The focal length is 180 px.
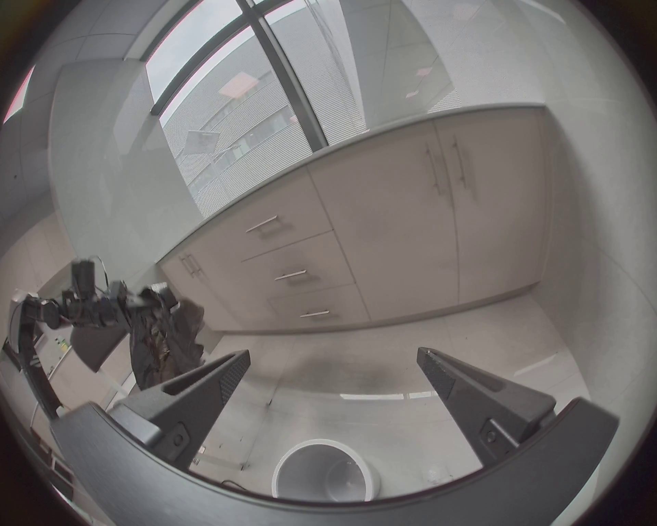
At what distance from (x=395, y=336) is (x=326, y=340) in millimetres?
355

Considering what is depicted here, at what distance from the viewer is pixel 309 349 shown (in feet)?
2.905

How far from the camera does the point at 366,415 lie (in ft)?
1.661

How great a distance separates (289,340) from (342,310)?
0.462 m

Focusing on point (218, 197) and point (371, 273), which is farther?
point (218, 197)

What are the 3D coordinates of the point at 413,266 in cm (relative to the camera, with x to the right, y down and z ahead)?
(29.4, 1.1, 57.8)

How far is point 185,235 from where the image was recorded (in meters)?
0.736

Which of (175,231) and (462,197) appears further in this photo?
(175,231)

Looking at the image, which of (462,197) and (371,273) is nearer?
(462,197)

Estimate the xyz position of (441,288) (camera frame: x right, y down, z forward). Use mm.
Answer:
(426, 93, 596)

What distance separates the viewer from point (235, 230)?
65.5cm

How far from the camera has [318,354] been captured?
33.05 inches

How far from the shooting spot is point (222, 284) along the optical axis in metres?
0.856

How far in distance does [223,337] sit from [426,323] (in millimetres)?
1480

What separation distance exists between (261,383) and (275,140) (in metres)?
1.351

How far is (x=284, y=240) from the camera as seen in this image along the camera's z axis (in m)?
0.631

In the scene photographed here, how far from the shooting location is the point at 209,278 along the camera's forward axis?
862 millimetres

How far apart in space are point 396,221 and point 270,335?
103.9cm

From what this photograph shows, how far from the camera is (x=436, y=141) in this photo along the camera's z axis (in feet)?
1.207

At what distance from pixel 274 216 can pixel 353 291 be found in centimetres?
40.2

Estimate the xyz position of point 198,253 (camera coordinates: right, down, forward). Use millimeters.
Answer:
(-662, -50, 781)

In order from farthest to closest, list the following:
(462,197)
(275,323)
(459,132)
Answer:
(275,323)
(462,197)
(459,132)

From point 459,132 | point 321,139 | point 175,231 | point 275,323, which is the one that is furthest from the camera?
point 175,231
